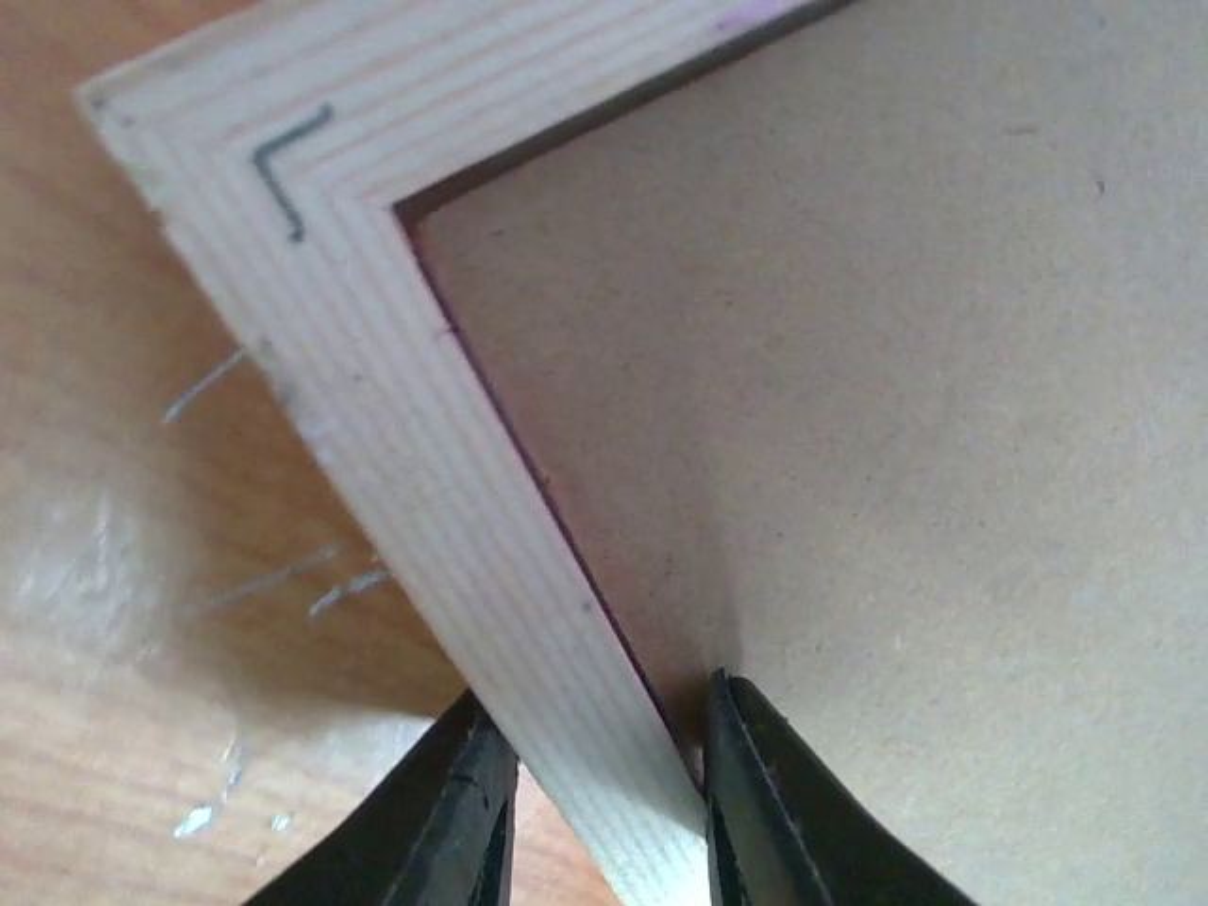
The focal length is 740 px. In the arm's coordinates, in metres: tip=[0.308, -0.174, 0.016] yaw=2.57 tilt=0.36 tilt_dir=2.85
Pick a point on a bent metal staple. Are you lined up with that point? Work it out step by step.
Bent metal staple: pixel (259, 155)
Where the gripper would land: (608, 725)
Offset right in the image: about -0.032 m
Offset up in the image: about 0.068 m
Image right, in the arm's axes = (cos(yaw), sin(yaw)) = (cos(2.57), sin(2.57)) = (-0.841, 0.541)
Image up, in the arm's axes = (-sin(yaw), cos(yaw)) = (-0.541, -0.841)
Move = offset right * image right + offset up * image up = -0.032 * (-0.841, 0.541) + 0.068 * (-0.541, -0.841) = (-0.010, -0.075) m
New position = tip + move = (0.308, -0.174) + (-0.010, -0.075) = (0.298, -0.249) m
Length of the move = sqrt((-0.010)^2 + (-0.075)^2) = 0.076 m
Lined up (within 0.02 m)? 0.076 >= 0.02, so no
